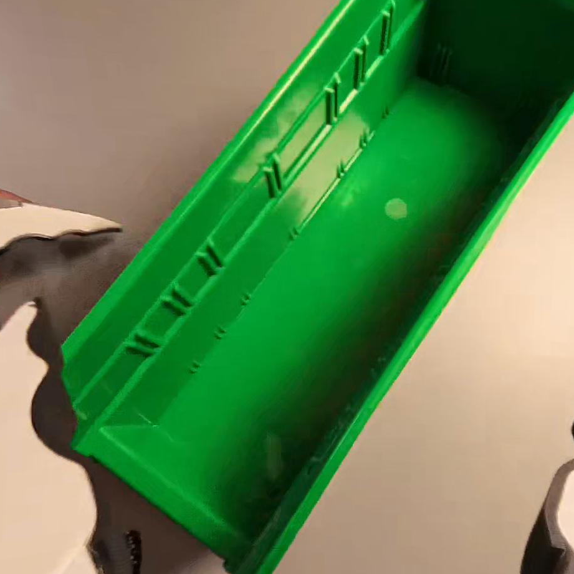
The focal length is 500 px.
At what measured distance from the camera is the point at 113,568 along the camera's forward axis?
0.070 m

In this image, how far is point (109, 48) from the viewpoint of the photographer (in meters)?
0.454

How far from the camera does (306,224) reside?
29.5 cm

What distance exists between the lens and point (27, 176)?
44.0 centimetres

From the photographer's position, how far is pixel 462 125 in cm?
30.1

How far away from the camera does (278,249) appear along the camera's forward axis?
0.284 m

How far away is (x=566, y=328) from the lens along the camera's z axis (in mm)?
340

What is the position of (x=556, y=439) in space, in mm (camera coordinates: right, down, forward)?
(190, 108, 324)

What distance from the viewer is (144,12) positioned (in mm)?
456

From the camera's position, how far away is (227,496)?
25.0cm
